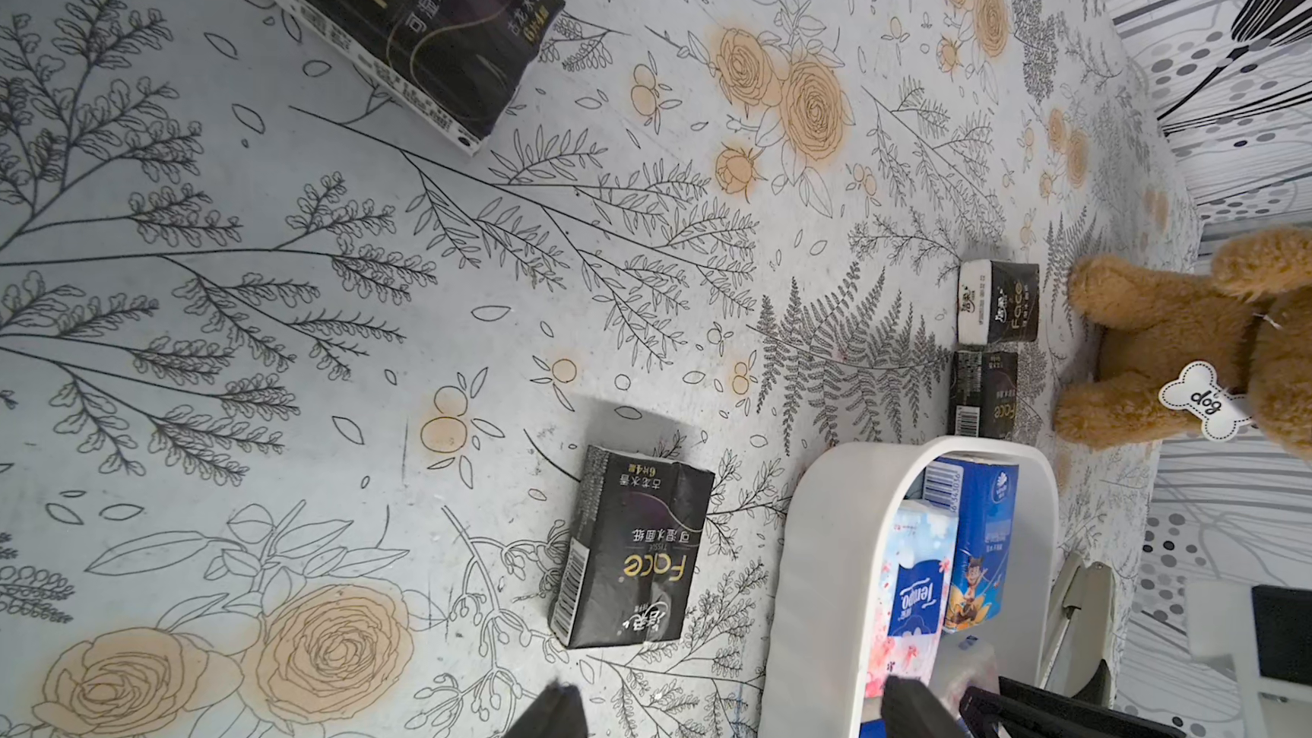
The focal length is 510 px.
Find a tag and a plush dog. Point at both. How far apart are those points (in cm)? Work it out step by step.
Tag: at (1202, 397), depth ~ 36.6 cm
Plush dog: at (1289, 325), depth ~ 32.4 cm
Offset across the image ~ 4.5 cm
Depth offset = 36.6 - 32.4 = 4.2 cm
Distance = sqrt(offset across the image**2 + depth offset**2) = sqrt(4.5**2 + 4.2**2) = 6.2 cm
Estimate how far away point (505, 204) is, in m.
0.17
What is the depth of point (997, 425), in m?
0.32
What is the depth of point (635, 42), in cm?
18.6
